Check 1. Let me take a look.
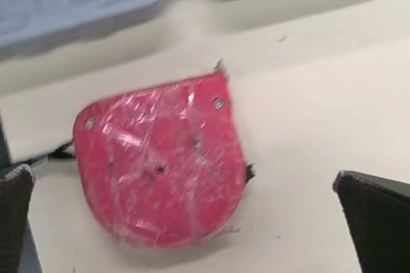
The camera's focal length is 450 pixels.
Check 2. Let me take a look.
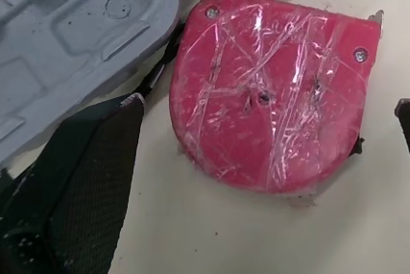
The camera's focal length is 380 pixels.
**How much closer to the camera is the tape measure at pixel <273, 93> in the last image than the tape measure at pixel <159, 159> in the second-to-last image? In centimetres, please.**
4.1 cm

